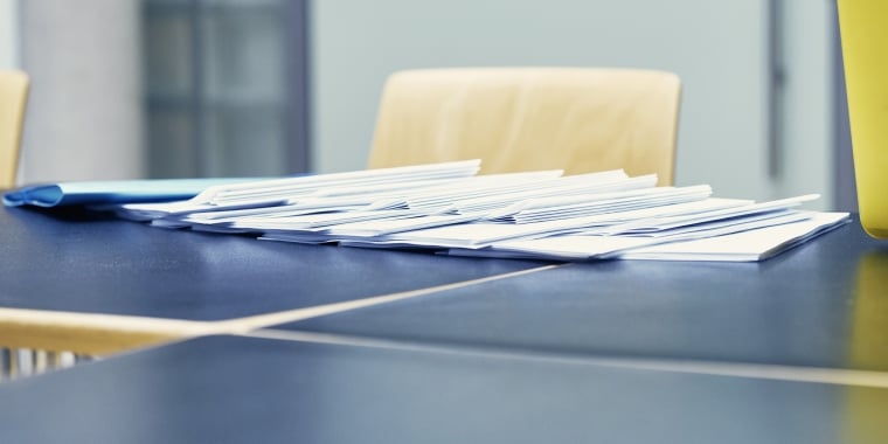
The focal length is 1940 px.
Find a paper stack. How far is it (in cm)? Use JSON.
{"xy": [498, 213], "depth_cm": 160.9}
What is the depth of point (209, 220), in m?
1.658
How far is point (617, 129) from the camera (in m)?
2.404
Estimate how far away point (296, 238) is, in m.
1.593
